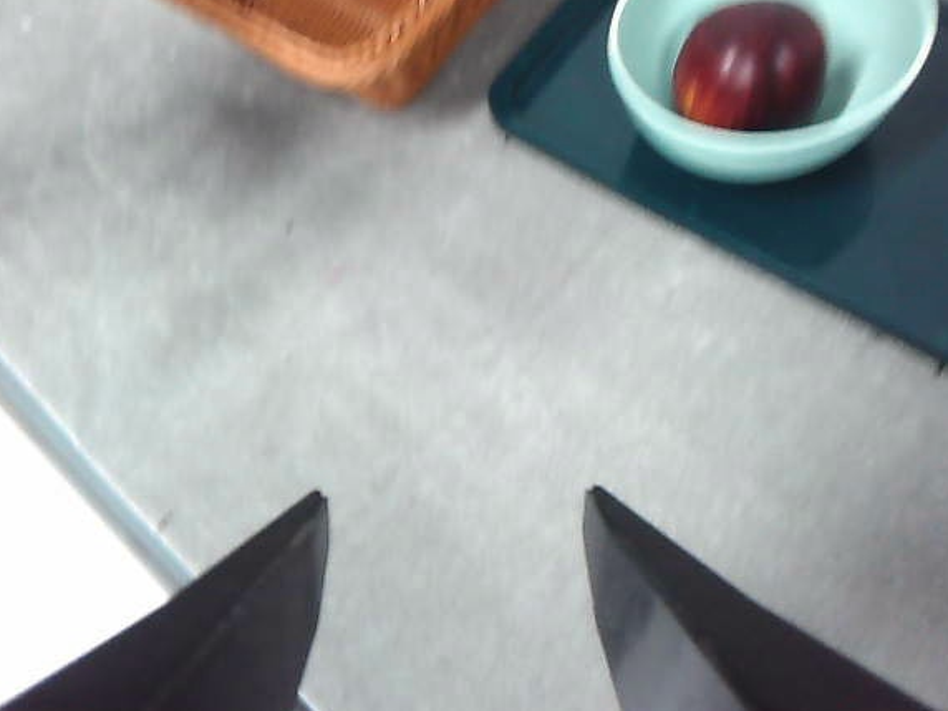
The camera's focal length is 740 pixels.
TCP to the dark tray at pixel [887, 256] along tool axis ... 19.1 cm
the teal bowl at pixel [771, 141] distance along gripper axis ... 19.0 cm
the teal bowl at pixel [771, 141] offset above or below gripper aim (wrist camera) ... up: 3.7 cm
L/R offset to the dark tray at pixel [887, 256] ... right: 17.6 cm
the teal bowl at pixel [771, 141] side relative to gripper (left/right) ... right
